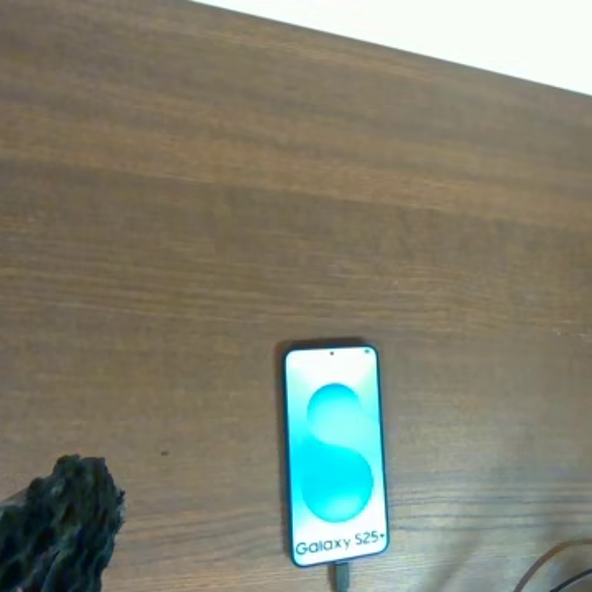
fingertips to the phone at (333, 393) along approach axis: 0.26 metres
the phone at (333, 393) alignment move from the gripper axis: Left 0.03 metres, then down 0.17 metres
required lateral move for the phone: Left
